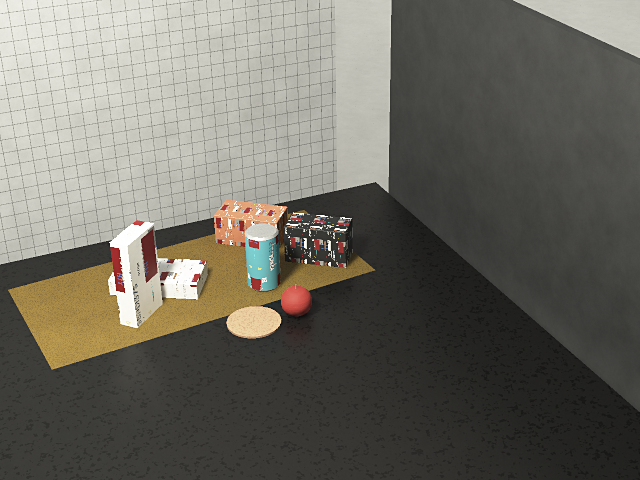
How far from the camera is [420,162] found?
232.7 centimetres

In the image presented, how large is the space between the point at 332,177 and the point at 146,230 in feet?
2.916

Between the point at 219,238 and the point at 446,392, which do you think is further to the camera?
the point at 219,238

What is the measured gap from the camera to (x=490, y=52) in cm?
196.2

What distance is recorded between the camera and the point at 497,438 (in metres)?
1.656

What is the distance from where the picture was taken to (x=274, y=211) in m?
2.202

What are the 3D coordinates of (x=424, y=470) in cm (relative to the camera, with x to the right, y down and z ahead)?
(16.0, 35.4, 159.4)

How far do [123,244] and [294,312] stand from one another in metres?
0.342

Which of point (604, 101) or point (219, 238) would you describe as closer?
point (604, 101)

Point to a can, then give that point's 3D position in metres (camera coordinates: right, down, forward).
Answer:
(262, 257), at (-0.111, 0.034, 2.009)

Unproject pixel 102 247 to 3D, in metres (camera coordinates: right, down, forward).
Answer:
(-0.465, 0.016, 2.221)

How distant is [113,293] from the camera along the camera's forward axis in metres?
2.048

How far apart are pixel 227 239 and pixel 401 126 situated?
1.609ft

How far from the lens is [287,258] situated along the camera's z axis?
2148 millimetres

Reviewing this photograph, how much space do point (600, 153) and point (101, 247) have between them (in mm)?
1070

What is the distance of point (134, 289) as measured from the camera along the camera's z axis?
1.911m

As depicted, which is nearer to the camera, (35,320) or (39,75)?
(35,320)

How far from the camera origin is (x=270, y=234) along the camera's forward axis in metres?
2.003
